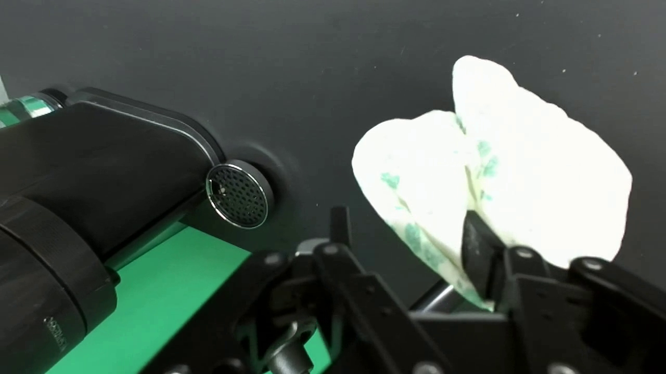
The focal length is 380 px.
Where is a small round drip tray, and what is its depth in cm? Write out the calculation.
Position in the image: (239, 194)
Edge pixels: (214, 166), (265, 221)
Span in pixels = sqrt((265 - 214)^2 + (221 - 166)^2) = 75 px
True span: about 8.9 cm
Distance = focal length * true span / span in pixels = 380 * 8.9 / 75 = 45.1 cm
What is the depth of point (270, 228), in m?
0.515
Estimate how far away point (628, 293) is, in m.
0.103
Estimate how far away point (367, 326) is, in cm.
8.3
